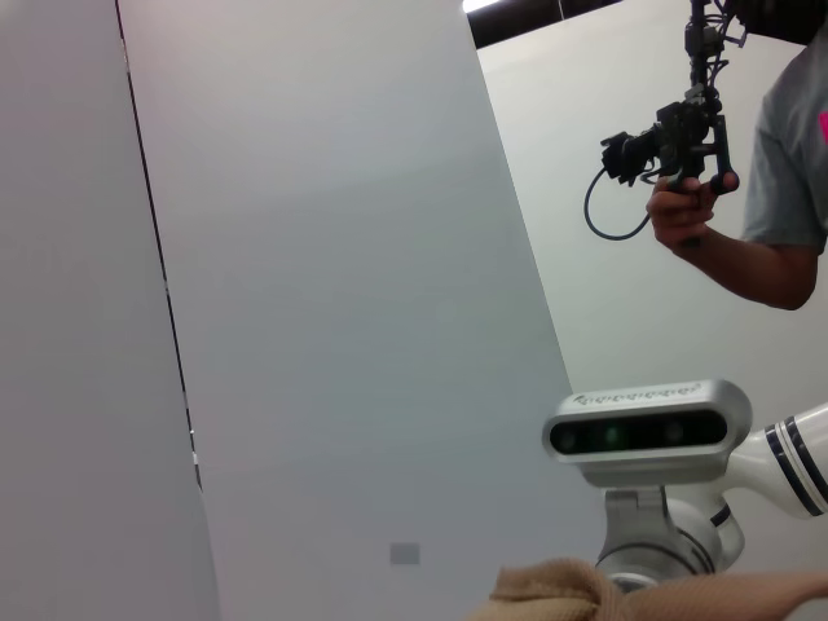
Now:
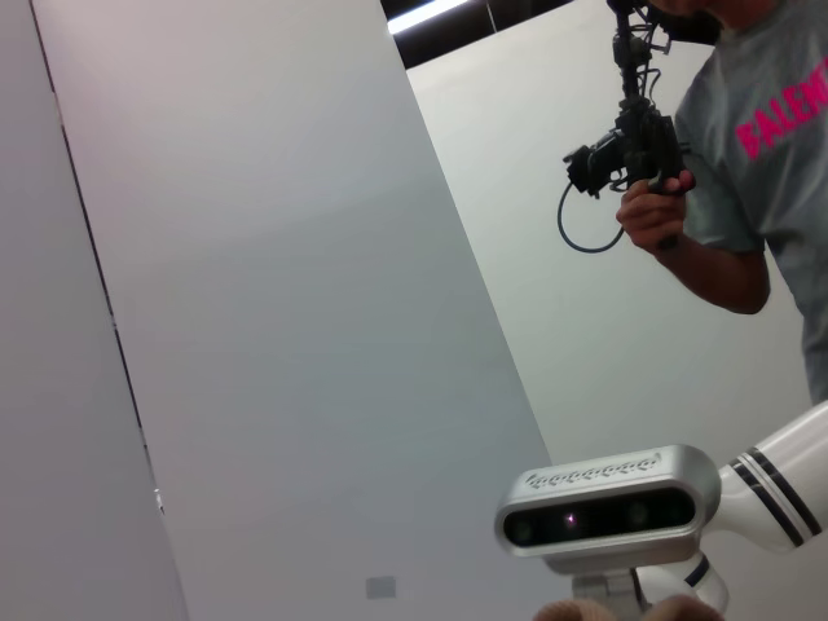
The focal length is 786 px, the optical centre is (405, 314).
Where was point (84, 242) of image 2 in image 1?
[142, 190]
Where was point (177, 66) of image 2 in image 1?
[246, 22]
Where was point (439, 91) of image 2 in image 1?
[502, 74]
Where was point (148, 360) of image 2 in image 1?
[194, 311]
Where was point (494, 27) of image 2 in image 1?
[562, 14]
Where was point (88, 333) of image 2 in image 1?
[139, 279]
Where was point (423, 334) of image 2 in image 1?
[468, 308]
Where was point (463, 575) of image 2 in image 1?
[488, 551]
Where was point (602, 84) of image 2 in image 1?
[669, 79]
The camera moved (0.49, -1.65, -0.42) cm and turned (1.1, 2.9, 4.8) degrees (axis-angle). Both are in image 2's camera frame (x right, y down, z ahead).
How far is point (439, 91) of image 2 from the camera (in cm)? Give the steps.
Same point in image 1: (502, 74)
Lens distortion: small
Without the rotation = (502, 74) rotated by (-1.1, -2.9, -4.8) degrees = (442, 86)
Disparity in y = 86 − 91 = -5 px, too small to triangulate
Depth ≈ 335.0 cm
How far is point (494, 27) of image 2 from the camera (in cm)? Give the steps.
Same point in image 1: (562, 14)
Lens distortion: small
Without the rotation = (562, 14) rotated by (-1.1, -2.9, -4.8) degrees = (496, 23)
Disparity in y = 23 − 27 = -4 px, too small to triangulate
Depth ≈ 397.4 cm
